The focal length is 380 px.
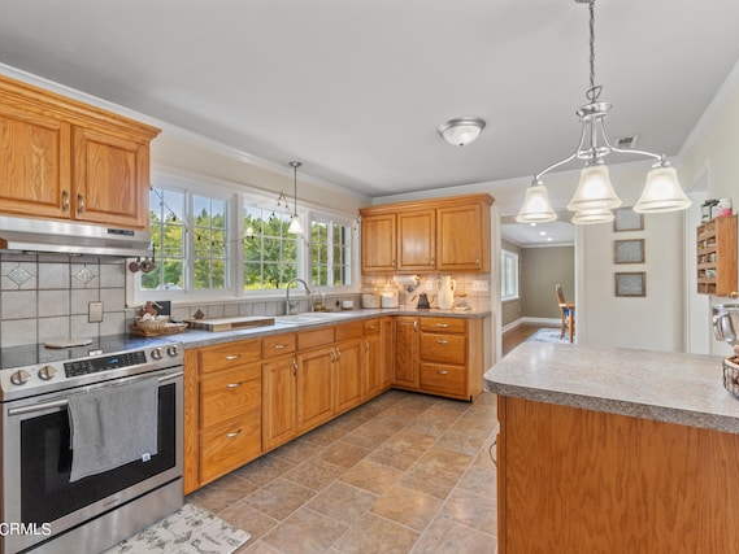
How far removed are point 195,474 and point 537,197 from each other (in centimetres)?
232

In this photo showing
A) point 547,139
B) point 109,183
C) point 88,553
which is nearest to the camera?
point 88,553

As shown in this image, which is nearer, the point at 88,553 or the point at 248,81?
the point at 88,553

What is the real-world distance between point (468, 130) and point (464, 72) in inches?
25.8

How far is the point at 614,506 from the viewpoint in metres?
1.20

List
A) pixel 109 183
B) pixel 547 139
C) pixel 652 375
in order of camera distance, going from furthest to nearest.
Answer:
pixel 547 139 > pixel 109 183 > pixel 652 375

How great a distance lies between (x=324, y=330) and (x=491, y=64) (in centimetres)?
216

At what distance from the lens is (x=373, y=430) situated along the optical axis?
3142 mm

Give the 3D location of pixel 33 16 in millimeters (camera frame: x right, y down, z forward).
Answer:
(-1416, -1097, 1538)

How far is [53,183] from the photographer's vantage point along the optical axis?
1828 millimetres

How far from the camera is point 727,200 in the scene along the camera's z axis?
2249 millimetres

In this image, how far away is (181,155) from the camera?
2.74 metres

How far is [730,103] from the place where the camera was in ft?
7.48

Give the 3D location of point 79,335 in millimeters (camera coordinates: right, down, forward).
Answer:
(-1714, 346, 2174)

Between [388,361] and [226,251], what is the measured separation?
6.61 ft

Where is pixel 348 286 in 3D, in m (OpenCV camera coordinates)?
(-0.27, 0.11, 4.68)

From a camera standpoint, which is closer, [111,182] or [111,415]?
[111,415]

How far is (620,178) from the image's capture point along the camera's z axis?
12.7ft

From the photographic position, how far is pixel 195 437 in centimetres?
212

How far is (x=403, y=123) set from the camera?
8.94 feet

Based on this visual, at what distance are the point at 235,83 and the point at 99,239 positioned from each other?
1.14m

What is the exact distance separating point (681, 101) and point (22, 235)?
3.75 metres
